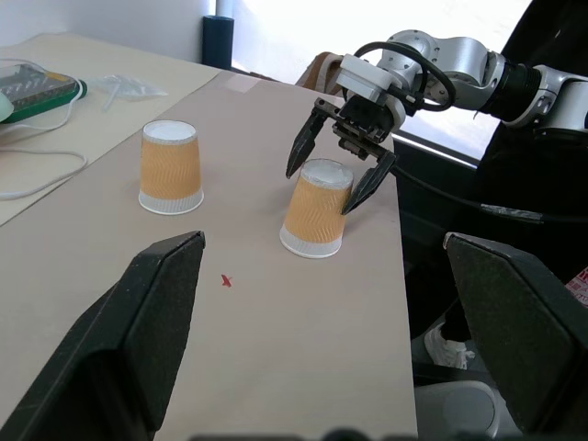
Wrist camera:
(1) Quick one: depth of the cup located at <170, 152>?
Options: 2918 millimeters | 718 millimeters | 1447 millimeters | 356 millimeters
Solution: 356 millimeters
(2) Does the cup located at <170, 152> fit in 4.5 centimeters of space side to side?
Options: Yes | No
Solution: No
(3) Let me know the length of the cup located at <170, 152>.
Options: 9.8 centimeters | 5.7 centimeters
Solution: 9.8 centimeters
